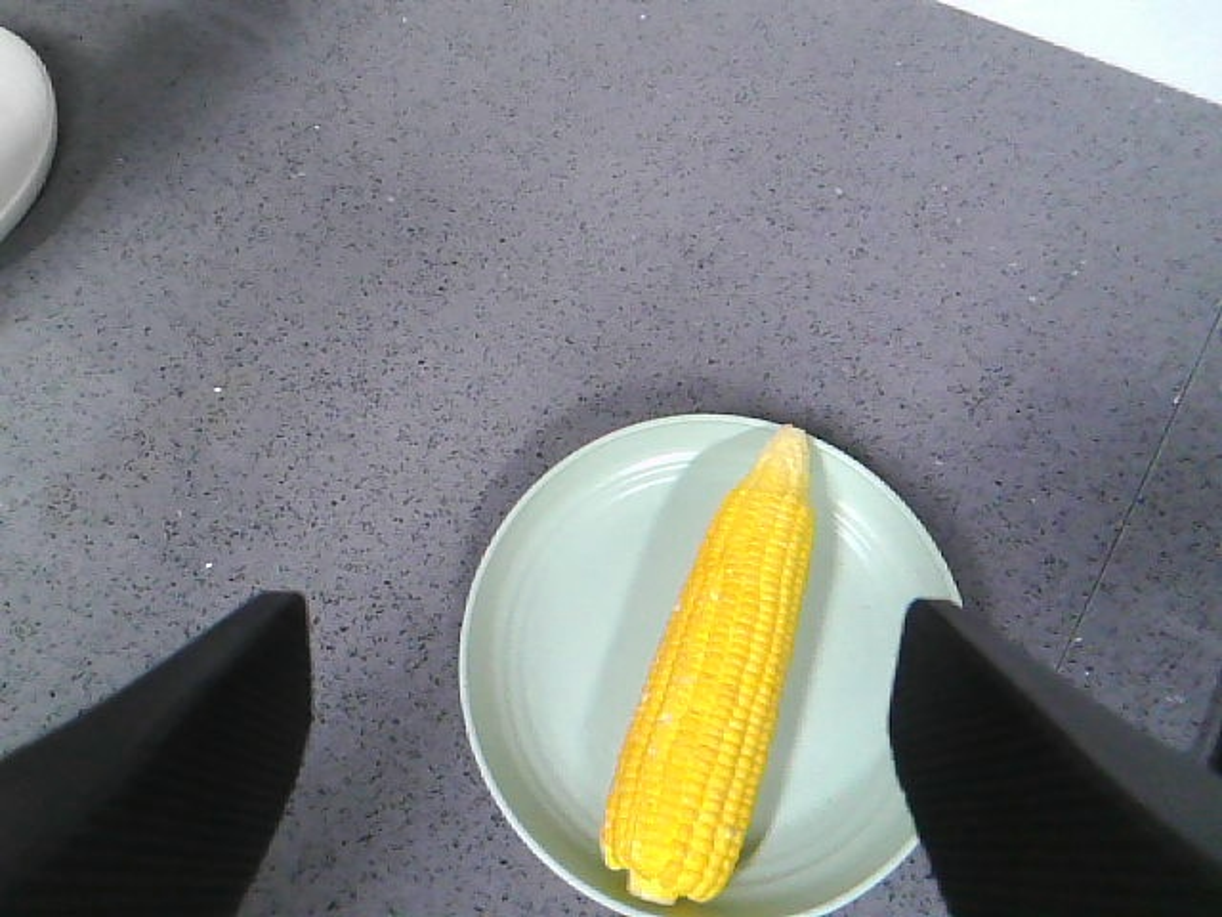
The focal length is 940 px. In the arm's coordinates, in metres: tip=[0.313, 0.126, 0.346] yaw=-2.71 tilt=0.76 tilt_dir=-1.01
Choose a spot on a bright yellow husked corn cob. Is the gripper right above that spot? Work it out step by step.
Bright yellow husked corn cob: pixel (694, 753)
Spot straight below the gripper: (671, 755)
Offset right in the image ≈ 0.008 m
Offset up in the image ≈ 0.000 m
Image right, in the arm's axes = (cos(yaw), sin(yaw)) = (cos(-2.71), sin(-2.71)) = (-0.908, -0.418)
Image up, in the arm's axes = (-sin(yaw), cos(yaw)) = (0.418, -0.908)
Move = offset right × image right + offset up × image up = 0.008 × (-0.908, -0.418) + 0.000 × (0.418, -0.908) = (-0.007, -0.003) m
New position = tip + move = (0.313, 0.126) + (-0.007, -0.003) = (0.306, 0.123) m
Length of the move = √((-0.007)² + (-0.003)²) = 0.008 m
Lined up (within 0.02 m)? 0.008 < 0.02, so yes
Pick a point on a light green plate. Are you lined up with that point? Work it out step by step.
Light green plate: pixel (583, 572)
Spot straight below the gripper: (671, 755)
Offset right in the image ≈ -0.039 m
Offset up in the image ≈ 0.074 m
Image right, in the arm's axes = (cos(yaw), sin(yaw)) = (cos(-2.71), sin(-2.71)) = (-0.908, -0.418)
Image up, in the arm's axes = (-sin(yaw), cos(yaw)) = (0.418, -0.908)
Move = offset right × image right + offset up × image up = -0.039 × (-0.908, -0.418) + 0.074 × (0.418, -0.908) = (0.066, -0.051) m
New position = tip + move = (0.313, 0.126) + (0.066, -0.051) = (0.379, 0.075) m
Length of the move = √(0.066² + (-0.051)²) = 0.083 m
Lined up (within 0.02 m)? 0.083 ≥ 0.02, so no
